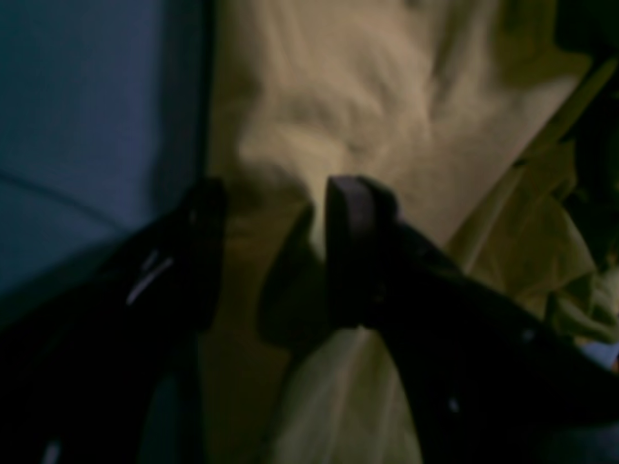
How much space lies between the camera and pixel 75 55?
104mm

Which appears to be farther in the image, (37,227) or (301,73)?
(301,73)

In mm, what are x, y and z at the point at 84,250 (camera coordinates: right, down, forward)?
(-71, 6, 106)

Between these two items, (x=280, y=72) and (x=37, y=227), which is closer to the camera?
(x=37, y=227)

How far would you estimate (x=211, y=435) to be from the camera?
4.89 inches

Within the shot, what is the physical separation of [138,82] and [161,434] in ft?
0.402

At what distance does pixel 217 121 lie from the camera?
4.72 inches

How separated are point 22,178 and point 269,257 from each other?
79 mm

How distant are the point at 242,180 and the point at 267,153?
1.3 centimetres

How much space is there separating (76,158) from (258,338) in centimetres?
8.5

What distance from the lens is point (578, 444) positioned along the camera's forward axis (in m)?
0.044

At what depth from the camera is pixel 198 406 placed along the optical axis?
4.81 inches

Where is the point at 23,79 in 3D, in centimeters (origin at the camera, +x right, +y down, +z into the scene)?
(-8.4, -4.5, 9.7)

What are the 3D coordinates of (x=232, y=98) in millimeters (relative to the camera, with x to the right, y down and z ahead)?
(-27, -46, 120)

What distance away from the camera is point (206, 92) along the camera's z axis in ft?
0.402

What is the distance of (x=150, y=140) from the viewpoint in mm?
117

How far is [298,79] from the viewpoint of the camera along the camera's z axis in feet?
0.418

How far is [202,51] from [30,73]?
54mm

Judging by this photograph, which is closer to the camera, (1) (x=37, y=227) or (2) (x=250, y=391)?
(1) (x=37, y=227)

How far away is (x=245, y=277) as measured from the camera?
0.407 feet
